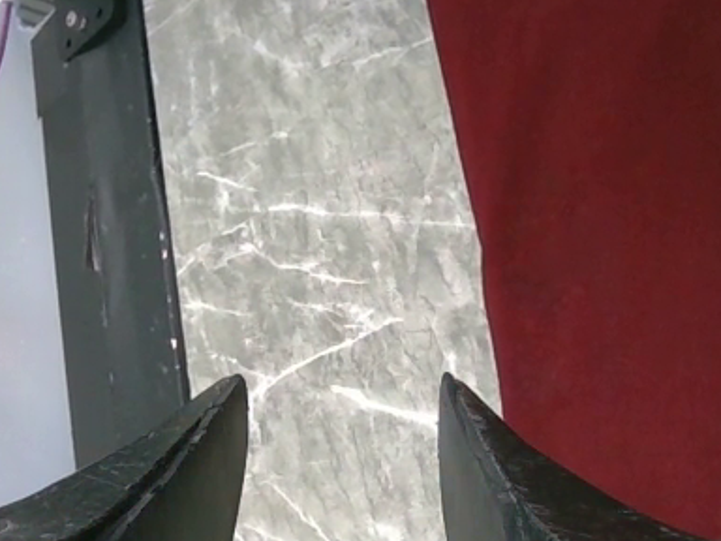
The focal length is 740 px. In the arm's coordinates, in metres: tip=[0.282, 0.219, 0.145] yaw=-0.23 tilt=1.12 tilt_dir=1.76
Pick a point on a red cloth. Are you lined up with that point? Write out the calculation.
Red cloth: at (695, 51)
Spot straight below the gripper: (602, 386)
Error right in the image: about 0.035 m
Error up in the image: about 0.107 m
Image right, in the arm's axes = (cos(yaw), sin(yaw)) = (cos(-0.23), sin(-0.23)) = (0.974, -0.228)
Image up, in the arm's axes = (-sin(yaw), cos(yaw)) = (0.228, 0.974)
Move = error right * image right + error up * image up = 0.035 * (0.974, -0.228) + 0.107 * (0.228, 0.974) = (0.058, 0.096) m
Target = tip + move = (0.282, 0.219) + (0.058, 0.096) = (0.340, 0.315) m
Distance to move = sqrt(0.058^2 + 0.096^2) = 0.112 m
Lined up (within 0.02 m)? 0.112 >= 0.02, so no
